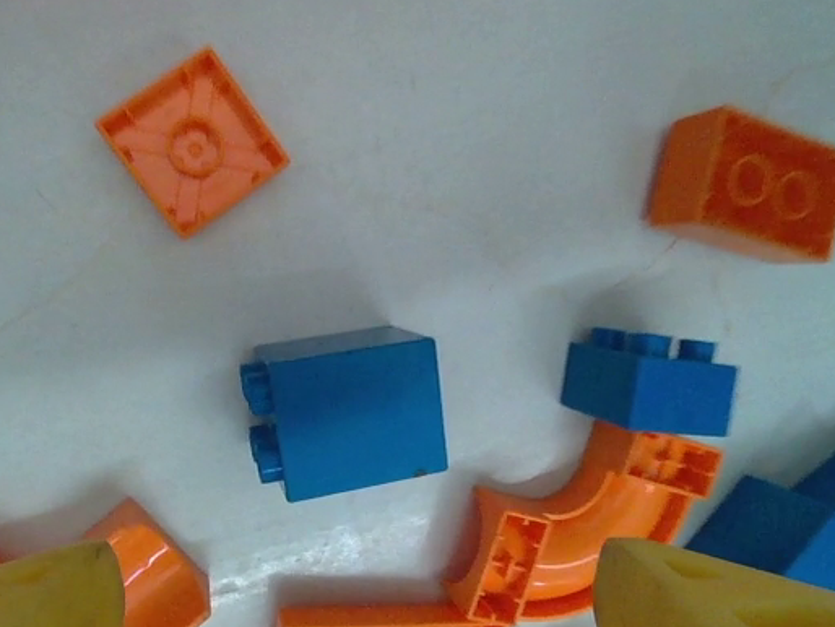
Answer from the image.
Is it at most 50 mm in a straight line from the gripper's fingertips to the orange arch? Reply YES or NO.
NO
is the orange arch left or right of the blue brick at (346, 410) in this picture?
right
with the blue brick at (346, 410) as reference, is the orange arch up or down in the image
down
